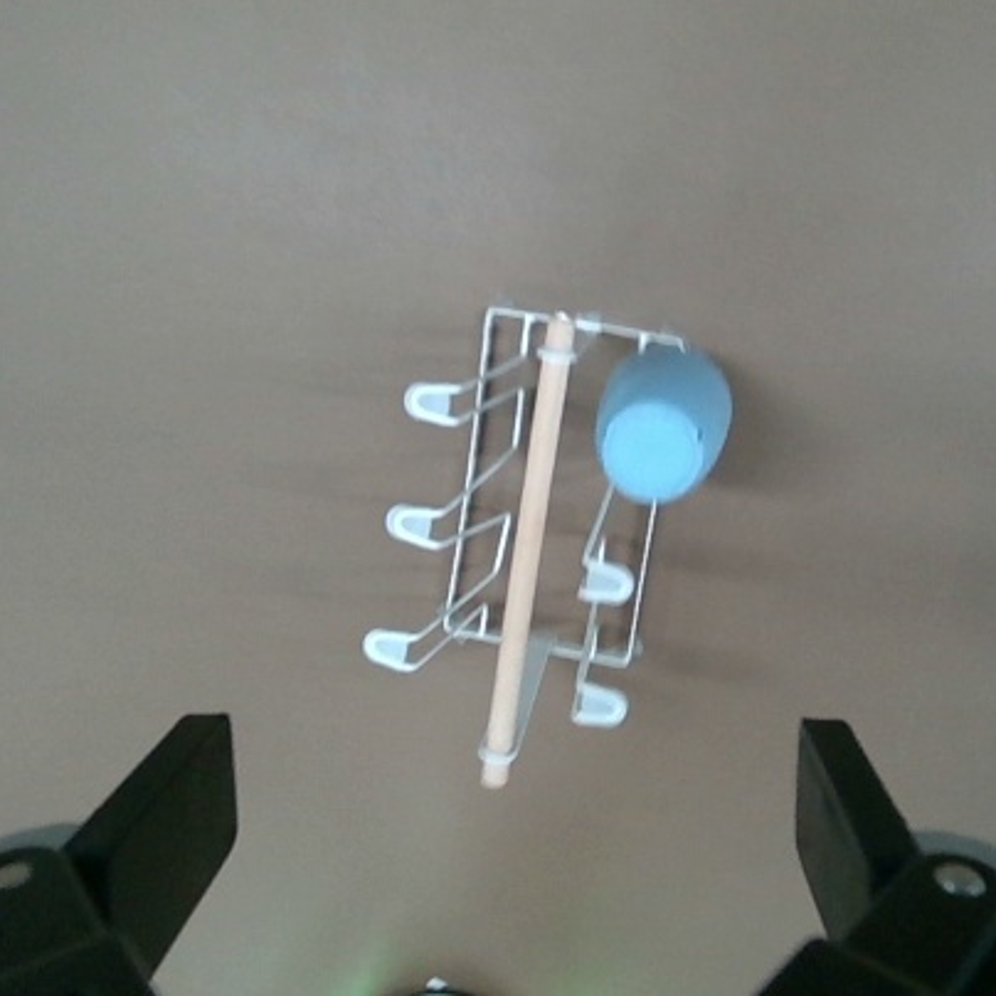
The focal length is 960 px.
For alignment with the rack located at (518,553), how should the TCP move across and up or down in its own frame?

Left by 19 millimeters / down by 36 millimeters

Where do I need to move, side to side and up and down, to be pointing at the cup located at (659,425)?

Right by 52 millimeters / up by 29 millimeters

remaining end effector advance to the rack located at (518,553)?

319 millimeters

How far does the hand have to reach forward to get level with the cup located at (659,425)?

319 millimeters

